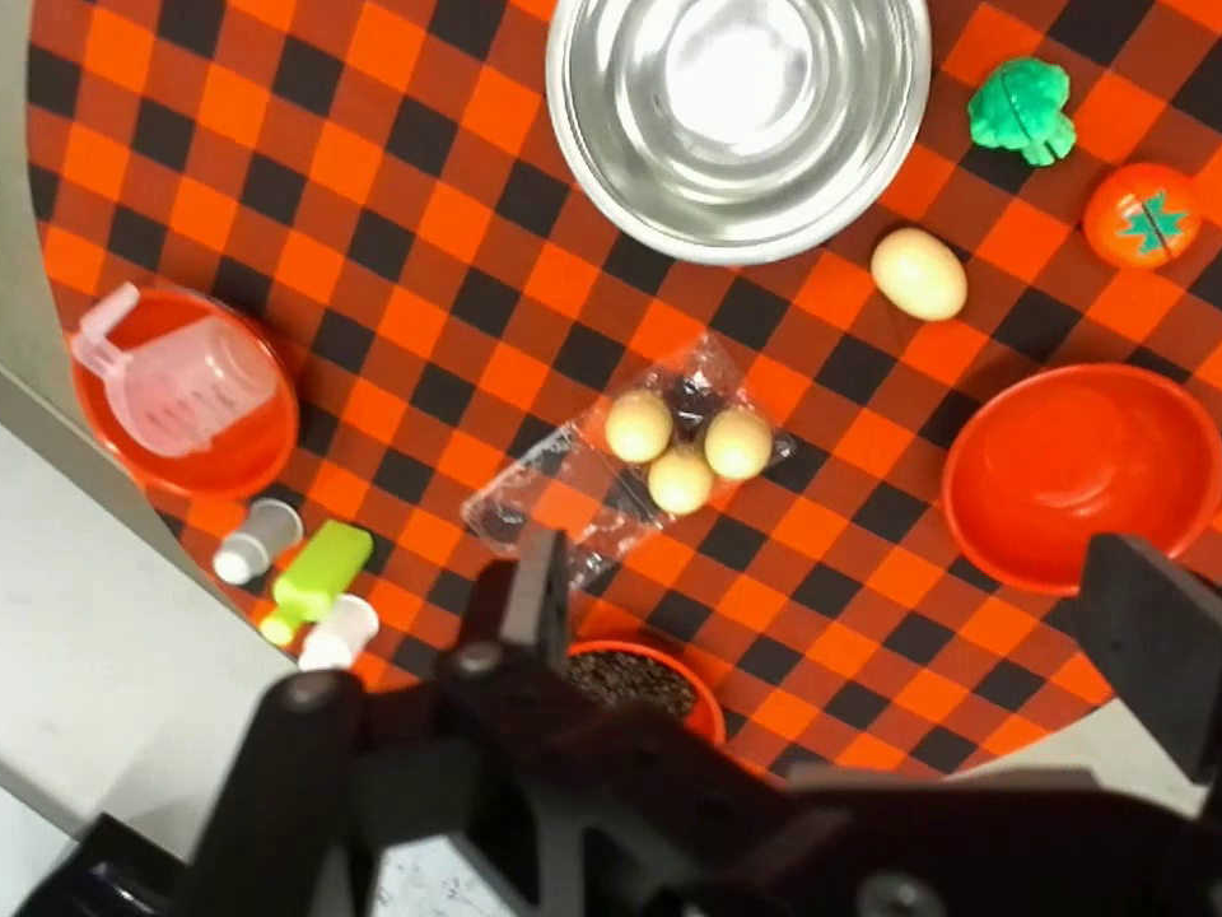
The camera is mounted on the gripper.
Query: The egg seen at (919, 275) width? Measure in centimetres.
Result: approx. 6.3 cm
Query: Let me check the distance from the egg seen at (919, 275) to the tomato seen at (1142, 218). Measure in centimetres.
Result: approx. 12.2 cm
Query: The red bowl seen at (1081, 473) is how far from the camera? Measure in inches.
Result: approx. 25.0 in
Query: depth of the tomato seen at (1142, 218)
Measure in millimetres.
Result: approx. 521 mm
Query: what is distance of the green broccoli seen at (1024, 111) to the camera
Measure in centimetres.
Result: approx. 49.9 cm
